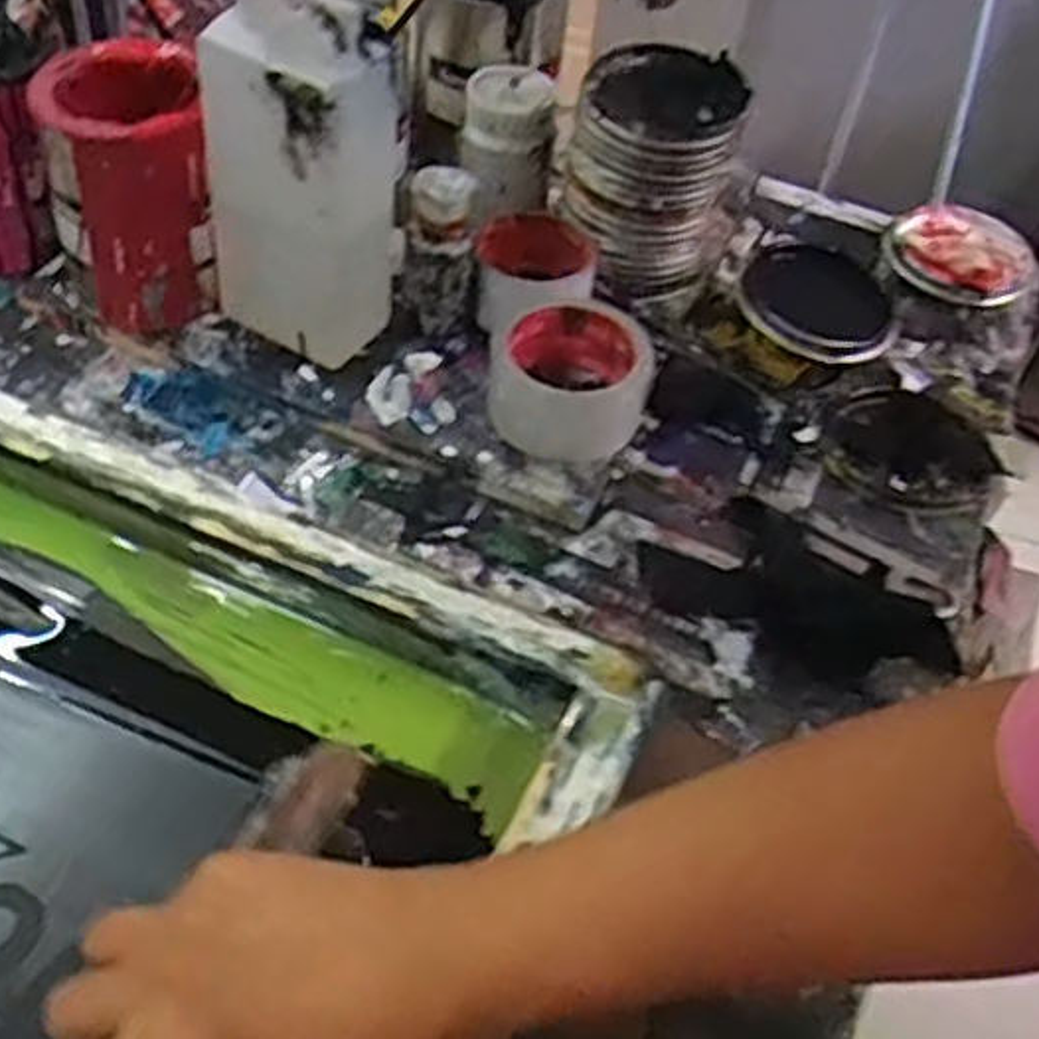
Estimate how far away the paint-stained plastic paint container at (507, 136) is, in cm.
80.8
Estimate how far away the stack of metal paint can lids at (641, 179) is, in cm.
76.3
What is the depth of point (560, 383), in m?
0.670
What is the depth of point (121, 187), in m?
0.681
